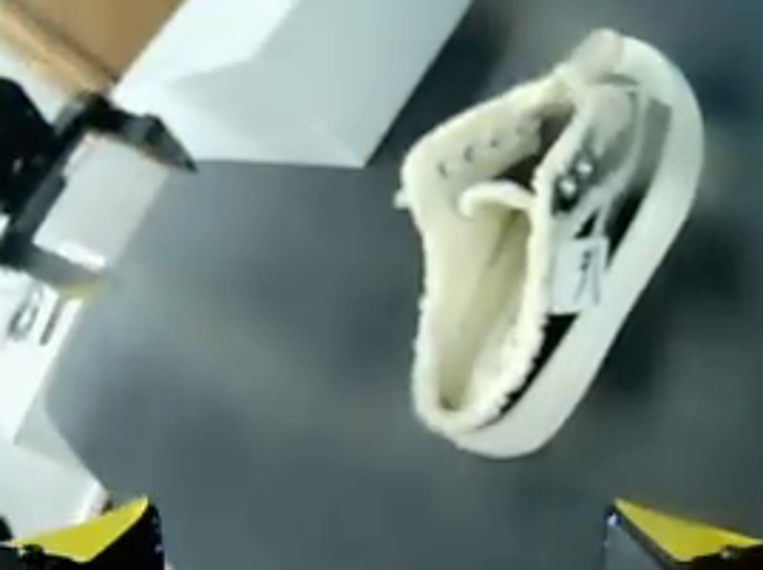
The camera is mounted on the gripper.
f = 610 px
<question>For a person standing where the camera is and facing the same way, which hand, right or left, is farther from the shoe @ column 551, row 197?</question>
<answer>Left</answer>
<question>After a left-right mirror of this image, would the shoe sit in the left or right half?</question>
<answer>Left</answer>
